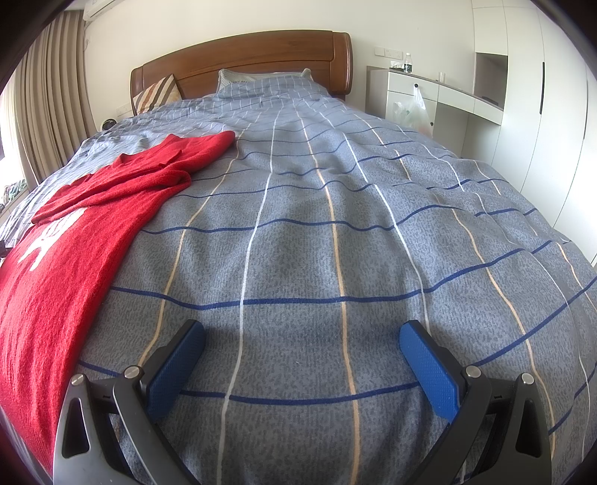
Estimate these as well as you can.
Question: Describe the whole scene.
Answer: This is a bedroom seen from the foot of a large bed, with a red garment lying on the left side of the covers. White cabinets and a desk stand along the right side, and curtains hang on the left. Two gripper fingers with blue pads reach in at the bottom of the view.

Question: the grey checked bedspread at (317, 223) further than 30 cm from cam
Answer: no

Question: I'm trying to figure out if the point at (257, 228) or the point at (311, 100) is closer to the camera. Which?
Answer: the point at (257, 228)

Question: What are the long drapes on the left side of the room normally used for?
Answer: Covering a window and blocking light

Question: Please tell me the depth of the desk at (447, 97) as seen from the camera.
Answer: 108.3 cm

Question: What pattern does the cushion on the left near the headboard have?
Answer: It has stripes in light and dark tones.

